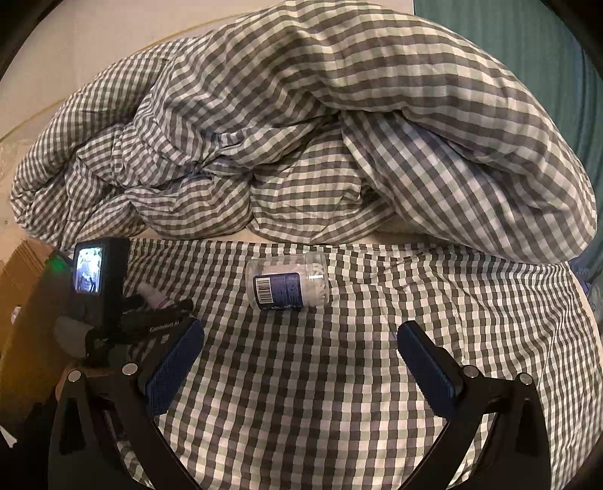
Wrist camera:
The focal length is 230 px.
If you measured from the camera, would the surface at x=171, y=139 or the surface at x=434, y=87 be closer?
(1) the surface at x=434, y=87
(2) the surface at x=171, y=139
1
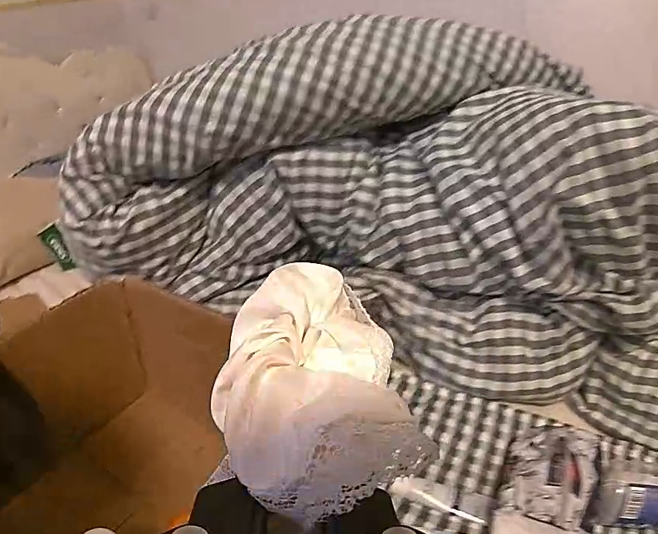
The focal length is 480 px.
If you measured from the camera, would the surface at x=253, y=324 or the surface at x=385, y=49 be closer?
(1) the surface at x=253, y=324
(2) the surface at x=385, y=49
1
